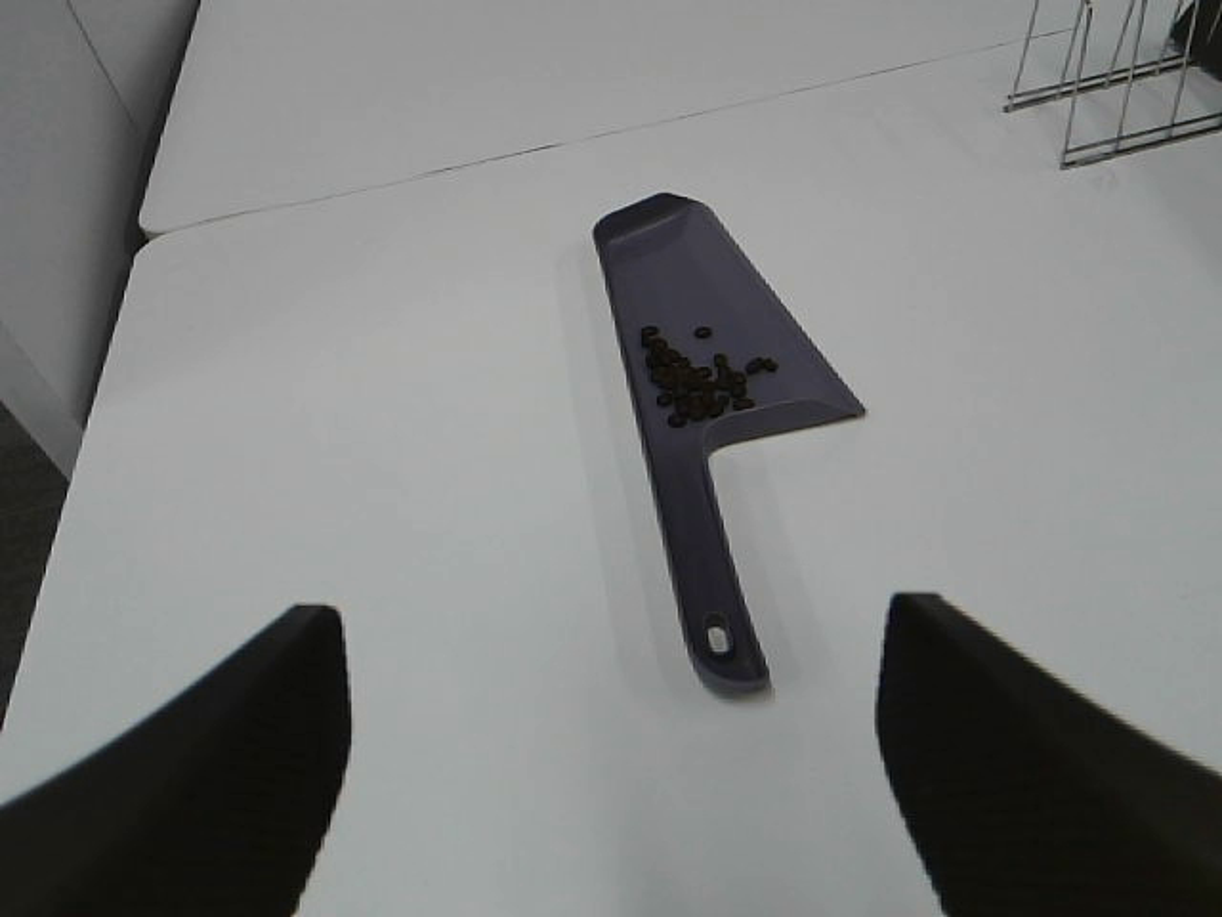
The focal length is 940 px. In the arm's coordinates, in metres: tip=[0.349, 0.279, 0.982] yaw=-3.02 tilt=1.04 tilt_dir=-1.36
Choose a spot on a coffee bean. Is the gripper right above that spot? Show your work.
Coffee bean: pixel (695, 379)
Spot straight below the gripper: below the picture
Gap right in the picture: about 0.015 m
Gap up in the picture: about 0.278 m
Picture right, in the arm's axes = (cos(yaw), sin(yaw)) = (cos(-3.02), sin(-3.02)) = (-0.993, -0.121)
Picture up, in the arm's axes = (-sin(yaw), cos(yaw)) = (0.121, -0.993)
Move = gap right * picture right + gap up * picture up = 0.015 * (-0.993, -0.121) + 0.278 * (0.121, -0.993) = (0.019, -0.278) m
New position = tip + move = (0.349, 0.279) + (0.019, -0.278) = (0.368, 0.001) m
Distance to move = sqrt(0.019^2 + (-0.278)^2) = 0.279 m
Lined up (within 0.02 m)? 0.279 >= 0.02, so no
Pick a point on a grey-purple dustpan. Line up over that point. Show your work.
Grey-purple dustpan: pixel (716, 411)
Spot straight below the gripper: below the picture
Gap right in the picture: about 0.024 m
Gap up in the picture: about 0.254 m
Picture right, in the arm's axes = (cos(yaw), sin(yaw)) = (cos(-3.02), sin(-3.02)) = (-0.993, -0.121)
Picture up, in the arm's axes = (-sin(yaw), cos(yaw)) = (0.121, -0.993)
Move = gap right * picture right + gap up * picture up = 0.024 * (-0.993, -0.121) + 0.254 * (0.121, -0.993) = (0.007, -0.255) m
New position = tip + move = (0.349, 0.279) + (0.007, -0.255) = (0.356, 0.024) m
Distance to move = sqrt(0.007^2 + (-0.255)^2) = 0.255 m
Lined up before the move (within 0.02 m)? 0.255 >= 0.02, so no
